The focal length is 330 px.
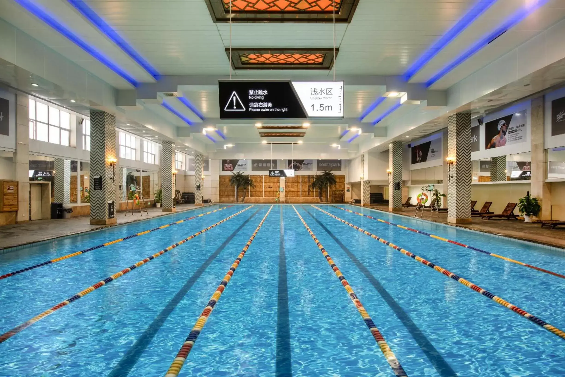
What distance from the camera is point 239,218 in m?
14.1

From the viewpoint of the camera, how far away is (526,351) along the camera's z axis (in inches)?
102

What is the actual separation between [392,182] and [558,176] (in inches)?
311

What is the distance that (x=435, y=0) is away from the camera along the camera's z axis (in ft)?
19.2

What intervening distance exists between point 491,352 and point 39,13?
27.3ft

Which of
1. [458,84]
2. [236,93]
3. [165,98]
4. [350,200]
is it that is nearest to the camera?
[236,93]

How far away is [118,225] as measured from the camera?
10.8m

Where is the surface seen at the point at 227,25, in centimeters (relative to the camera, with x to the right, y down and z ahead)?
(-113, -337, 681)

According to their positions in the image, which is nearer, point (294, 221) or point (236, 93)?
point (236, 93)

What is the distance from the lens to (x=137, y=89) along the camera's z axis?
1020 cm

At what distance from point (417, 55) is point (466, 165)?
4.65 metres

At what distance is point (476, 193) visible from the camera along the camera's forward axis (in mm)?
16156

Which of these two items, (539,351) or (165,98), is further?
(165,98)

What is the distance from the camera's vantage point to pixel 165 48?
7.91 metres

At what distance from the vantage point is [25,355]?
8.28 feet

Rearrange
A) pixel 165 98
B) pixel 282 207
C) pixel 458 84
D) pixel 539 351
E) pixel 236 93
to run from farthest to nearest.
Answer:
1. pixel 282 207
2. pixel 165 98
3. pixel 458 84
4. pixel 236 93
5. pixel 539 351

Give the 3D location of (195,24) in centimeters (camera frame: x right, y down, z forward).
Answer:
(-179, -337, 676)

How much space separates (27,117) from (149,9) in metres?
8.23

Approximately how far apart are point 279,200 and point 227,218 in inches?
594

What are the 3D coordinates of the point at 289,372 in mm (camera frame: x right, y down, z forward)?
(51, 1296, 2318)

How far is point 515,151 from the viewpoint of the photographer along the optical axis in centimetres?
1184

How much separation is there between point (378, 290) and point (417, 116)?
1023 cm
